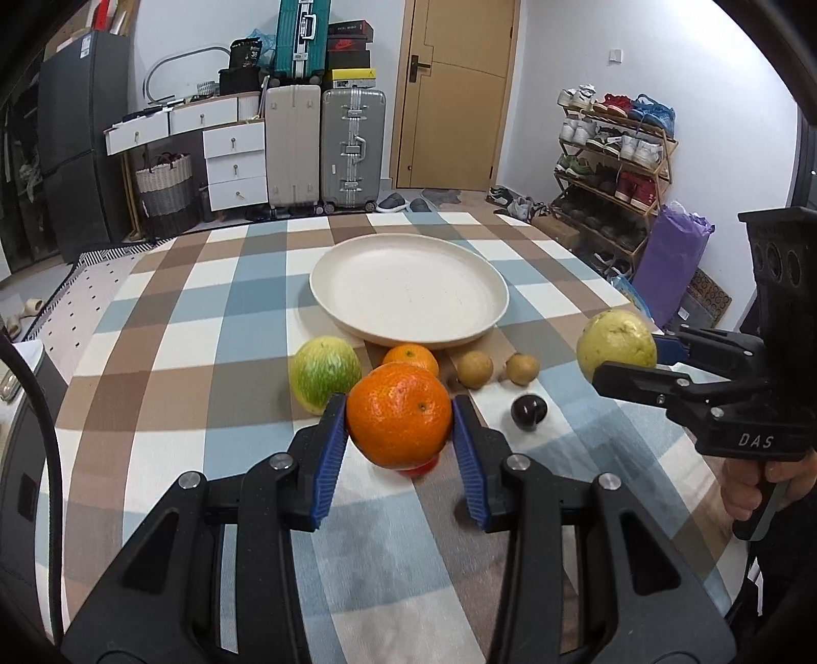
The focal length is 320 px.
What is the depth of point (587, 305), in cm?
40.2
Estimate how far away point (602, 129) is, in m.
1.354
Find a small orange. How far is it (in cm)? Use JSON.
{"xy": [398, 411], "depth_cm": 11.1}
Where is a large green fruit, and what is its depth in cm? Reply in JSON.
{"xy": [325, 367], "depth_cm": 20.9}
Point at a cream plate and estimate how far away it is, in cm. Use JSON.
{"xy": [395, 289], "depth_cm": 37.5}
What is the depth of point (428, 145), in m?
2.661
